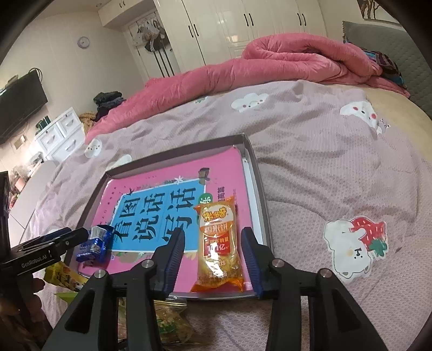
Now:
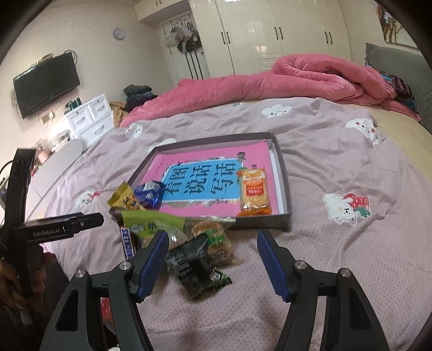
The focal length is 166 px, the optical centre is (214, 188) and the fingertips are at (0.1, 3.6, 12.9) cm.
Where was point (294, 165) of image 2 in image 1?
[280, 183]
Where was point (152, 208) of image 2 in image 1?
[99, 263]
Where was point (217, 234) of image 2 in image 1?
[165, 323]
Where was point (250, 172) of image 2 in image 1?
[211, 209]
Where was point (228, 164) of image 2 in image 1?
[186, 189]
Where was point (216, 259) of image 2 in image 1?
[171, 346]
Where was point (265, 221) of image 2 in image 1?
[233, 299]
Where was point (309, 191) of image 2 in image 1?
[303, 226]
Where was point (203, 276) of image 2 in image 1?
out of view
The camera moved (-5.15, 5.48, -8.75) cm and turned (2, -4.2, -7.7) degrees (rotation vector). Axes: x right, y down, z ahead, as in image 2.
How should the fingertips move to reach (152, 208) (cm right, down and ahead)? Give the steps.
In image 1: (99, 263)
Lens distortion: too large to triangulate
Depth ≈ 27.7 cm
Right of the camera ≈ -10.9 cm
Down from the camera ≈ 3.4 cm
From the fingertips = (right, down, depth) - fingertips = (-10.9, 3.4, 27.7) - (0.1, 3.6, 12.9) = (-11.0, -0.2, 14.8) cm
Would the fingertips close on that exact spot? no
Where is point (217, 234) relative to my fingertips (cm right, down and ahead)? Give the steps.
In image 1: (165, 323)
Lens distortion: too large to triangulate
Depth ≈ 18.5 cm
Right of the camera ≈ 0.4 cm
Down from the camera ≈ 5.3 cm
From the fingertips = (right, down, depth) - fingertips = (0.4, 5.3, 18.5) - (0.1, 3.6, 12.9) = (0.3, 1.7, 5.6) cm
Would the fingertips close on that exact spot? no
